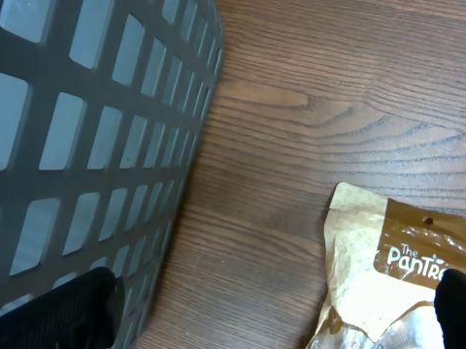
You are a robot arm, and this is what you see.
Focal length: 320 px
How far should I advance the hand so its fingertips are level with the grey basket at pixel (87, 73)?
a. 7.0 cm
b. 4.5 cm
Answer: b.
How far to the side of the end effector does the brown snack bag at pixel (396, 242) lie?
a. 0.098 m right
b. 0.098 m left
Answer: a.
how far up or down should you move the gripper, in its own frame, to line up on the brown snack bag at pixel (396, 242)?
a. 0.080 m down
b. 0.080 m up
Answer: a.
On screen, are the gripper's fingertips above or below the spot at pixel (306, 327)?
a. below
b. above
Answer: b.
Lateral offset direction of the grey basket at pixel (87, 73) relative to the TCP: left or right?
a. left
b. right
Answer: a.
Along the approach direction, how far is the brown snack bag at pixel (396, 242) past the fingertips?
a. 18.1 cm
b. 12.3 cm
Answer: b.
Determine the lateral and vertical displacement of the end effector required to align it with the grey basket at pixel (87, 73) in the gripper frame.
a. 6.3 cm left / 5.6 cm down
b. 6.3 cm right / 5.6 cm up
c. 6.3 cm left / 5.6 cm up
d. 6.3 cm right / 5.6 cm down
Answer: c.
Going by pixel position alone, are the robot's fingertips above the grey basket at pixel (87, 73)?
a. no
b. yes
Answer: a.
